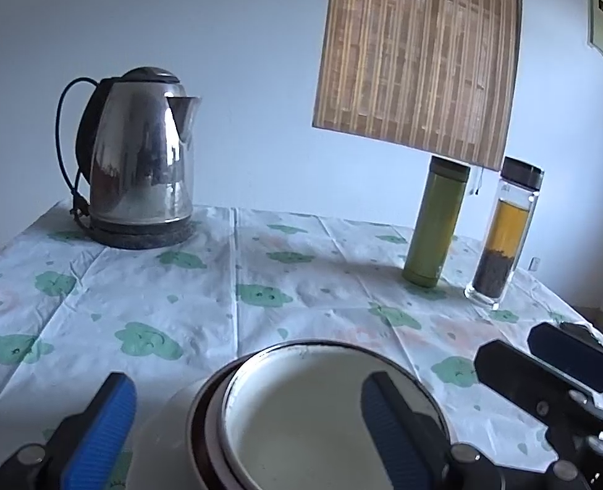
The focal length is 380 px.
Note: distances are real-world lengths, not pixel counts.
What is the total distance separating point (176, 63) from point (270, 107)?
484 millimetres

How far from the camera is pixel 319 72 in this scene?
1.671 metres

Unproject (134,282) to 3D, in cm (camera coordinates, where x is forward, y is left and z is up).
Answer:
(39.2, 18.6, -4.1)

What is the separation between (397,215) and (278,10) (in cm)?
120.4

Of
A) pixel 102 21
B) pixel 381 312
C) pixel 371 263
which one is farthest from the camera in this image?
pixel 102 21

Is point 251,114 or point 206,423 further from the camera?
point 251,114

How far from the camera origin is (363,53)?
1.703m

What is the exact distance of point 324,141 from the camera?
5.899ft

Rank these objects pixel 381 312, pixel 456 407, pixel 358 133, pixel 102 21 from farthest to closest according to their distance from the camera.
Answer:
pixel 358 133 → pixel 102 21 → pixel 381 312 → pixel 456 407

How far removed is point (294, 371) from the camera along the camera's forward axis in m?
0.172

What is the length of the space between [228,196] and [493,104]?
1.591 meters

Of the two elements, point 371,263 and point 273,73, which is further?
point 273,73

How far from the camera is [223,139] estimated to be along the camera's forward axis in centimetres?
170.0

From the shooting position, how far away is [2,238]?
1.623 metres

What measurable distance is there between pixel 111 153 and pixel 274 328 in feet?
1.061

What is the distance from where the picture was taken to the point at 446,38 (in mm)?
1722

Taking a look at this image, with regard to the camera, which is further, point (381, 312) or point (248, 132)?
point (248, 132)

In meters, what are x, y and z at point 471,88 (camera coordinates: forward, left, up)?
(1.838, -0.972, 0.878)

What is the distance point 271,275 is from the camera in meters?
0.469

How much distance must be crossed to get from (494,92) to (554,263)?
132.9 cm

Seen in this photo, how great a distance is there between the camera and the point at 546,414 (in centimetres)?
10.1

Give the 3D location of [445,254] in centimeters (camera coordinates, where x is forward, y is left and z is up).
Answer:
(53.4, -21.4, -1.1)

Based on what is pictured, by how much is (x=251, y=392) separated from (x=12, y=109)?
2029 millimetres
